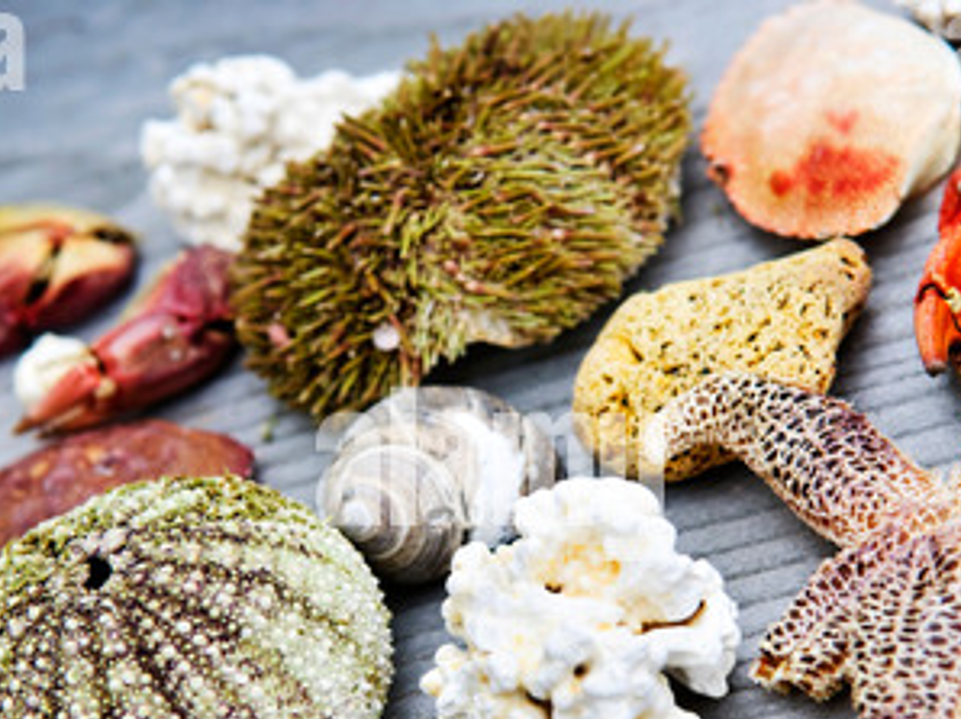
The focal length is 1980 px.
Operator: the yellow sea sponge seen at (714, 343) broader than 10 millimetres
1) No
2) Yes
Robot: 2)
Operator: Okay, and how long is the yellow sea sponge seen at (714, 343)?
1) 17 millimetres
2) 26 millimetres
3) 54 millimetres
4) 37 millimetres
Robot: 4)
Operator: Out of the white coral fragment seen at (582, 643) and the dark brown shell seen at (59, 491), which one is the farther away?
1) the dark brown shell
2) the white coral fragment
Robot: 1)
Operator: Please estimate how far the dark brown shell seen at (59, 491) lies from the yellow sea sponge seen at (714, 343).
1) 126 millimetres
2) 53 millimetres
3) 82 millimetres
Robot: 3)
